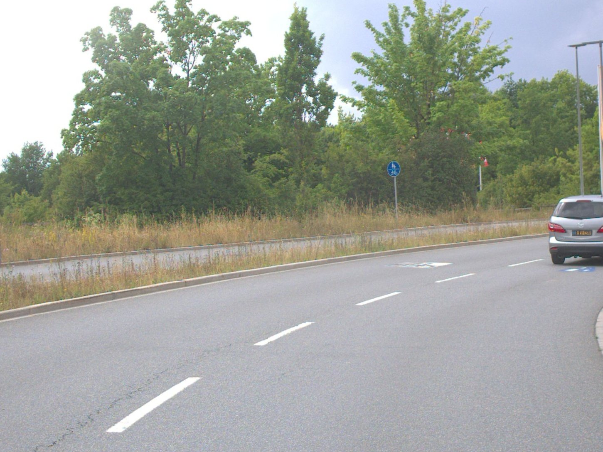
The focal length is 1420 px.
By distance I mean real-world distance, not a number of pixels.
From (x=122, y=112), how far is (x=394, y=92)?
18284 millimetres

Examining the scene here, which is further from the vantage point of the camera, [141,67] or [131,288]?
[141,67]

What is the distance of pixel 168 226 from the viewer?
144ft

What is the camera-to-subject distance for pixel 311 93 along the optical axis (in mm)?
49516

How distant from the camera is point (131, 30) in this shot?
179ft

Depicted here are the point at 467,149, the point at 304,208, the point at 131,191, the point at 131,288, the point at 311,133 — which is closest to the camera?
the point at 131,288

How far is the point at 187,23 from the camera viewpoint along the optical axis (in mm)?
52747

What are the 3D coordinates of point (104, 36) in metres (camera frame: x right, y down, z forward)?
(-7.48, -7.12, 54.11)

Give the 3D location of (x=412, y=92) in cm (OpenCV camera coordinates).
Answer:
(506, -605, 6493)

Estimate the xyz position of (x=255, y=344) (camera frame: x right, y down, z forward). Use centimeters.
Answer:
(-50, 130, 1564)

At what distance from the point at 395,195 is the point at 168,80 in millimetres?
12540

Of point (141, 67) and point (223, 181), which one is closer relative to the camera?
point (141, 67)

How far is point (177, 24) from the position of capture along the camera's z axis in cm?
5270

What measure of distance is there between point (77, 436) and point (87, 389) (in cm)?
234

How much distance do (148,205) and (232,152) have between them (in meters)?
4.79

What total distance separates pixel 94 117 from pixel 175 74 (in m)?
4.74

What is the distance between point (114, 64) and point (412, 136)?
13.0m

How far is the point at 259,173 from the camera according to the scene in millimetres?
58934

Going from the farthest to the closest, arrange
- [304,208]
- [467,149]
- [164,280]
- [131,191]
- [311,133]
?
[467,149] > [304,208] > [131,191] > [311,133] > [164,280]

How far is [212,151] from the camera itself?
5351 centimetres

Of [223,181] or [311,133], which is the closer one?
[311,133]

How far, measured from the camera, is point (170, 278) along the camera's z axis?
25049 millimetres

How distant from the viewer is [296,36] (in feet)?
160
